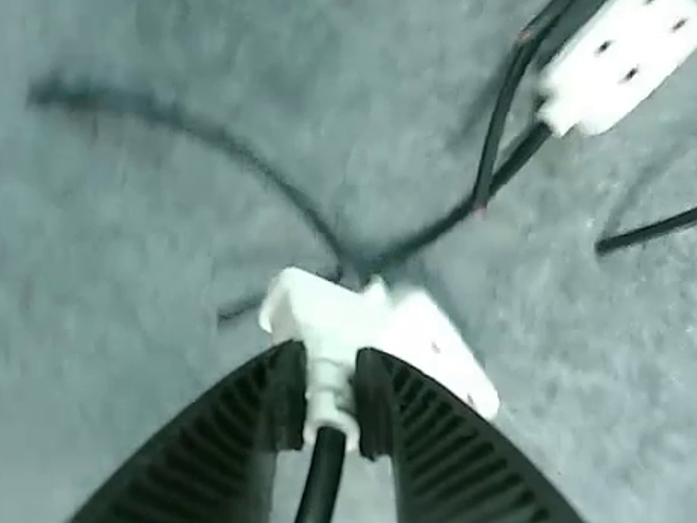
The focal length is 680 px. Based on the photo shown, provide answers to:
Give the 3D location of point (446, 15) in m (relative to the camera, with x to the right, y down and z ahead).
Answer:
(0.032, -0.080, 0.219)

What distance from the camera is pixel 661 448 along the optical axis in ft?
0.781

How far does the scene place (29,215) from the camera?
21.6cm

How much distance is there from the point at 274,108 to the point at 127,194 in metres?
0.053

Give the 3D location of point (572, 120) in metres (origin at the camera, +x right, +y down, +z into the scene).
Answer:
(0.072, -0.046, 0.216)

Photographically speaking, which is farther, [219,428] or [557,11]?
[557,11]

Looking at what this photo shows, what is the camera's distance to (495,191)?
22.4 cm

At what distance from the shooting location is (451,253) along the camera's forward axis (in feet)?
0.740

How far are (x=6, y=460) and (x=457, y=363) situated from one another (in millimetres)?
145

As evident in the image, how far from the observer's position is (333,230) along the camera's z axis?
0.223 m

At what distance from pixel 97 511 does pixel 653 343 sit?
20.1 centimetres

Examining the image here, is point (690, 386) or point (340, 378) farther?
point (690, 386)

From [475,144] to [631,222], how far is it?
61mm

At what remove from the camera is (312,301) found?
143 mm

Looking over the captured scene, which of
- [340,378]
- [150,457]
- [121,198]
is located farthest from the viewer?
[121,198]

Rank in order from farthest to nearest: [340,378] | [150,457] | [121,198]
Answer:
[121,198] → [340,378] → [150,457]

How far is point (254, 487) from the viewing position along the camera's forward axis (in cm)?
9.7

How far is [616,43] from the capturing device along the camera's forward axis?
0.676 ft

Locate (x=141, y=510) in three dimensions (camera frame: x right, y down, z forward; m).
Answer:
(-0.026, 0.031, 0.088)

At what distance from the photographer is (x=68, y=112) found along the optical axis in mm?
214

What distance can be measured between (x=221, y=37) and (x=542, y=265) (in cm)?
12.8

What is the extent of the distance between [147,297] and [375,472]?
9.5 cm
